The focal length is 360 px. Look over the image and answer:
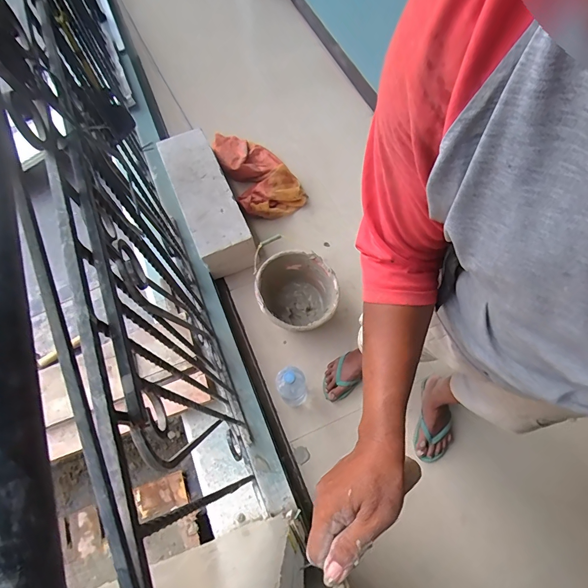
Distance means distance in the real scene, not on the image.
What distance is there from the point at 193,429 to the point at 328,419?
43.9cm

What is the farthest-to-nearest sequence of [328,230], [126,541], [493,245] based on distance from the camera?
[328,230] > [126,541] > [493,245]

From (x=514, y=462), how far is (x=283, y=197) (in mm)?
1266

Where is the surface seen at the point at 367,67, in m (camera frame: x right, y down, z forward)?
(0.386, -1.197, 1.884)

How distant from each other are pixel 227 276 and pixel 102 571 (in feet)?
3.523

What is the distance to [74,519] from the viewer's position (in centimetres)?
125.9

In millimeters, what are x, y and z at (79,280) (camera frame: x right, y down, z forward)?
(-247, -15, 415)

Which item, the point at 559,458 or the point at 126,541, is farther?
the point at 559,458

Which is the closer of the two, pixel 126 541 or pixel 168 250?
pixel 126 541

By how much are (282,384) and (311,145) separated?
154.2 cm

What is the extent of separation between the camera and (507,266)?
25.7 centimetres

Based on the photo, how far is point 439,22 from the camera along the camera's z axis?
19.9cm

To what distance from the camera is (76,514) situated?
1.269 m

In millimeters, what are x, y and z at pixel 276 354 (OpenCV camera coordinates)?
(-66, 222, 1316)

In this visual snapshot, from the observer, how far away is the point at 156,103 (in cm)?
182.5

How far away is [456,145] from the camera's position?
0.737 feet

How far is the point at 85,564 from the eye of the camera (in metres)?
1.173

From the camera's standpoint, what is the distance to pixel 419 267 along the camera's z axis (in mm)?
416

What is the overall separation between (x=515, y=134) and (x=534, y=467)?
130.4 cm

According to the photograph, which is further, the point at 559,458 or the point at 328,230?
the point at 328,230

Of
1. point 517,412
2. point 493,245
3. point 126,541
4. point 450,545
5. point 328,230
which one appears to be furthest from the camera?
point 328,230

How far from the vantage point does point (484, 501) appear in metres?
1.132
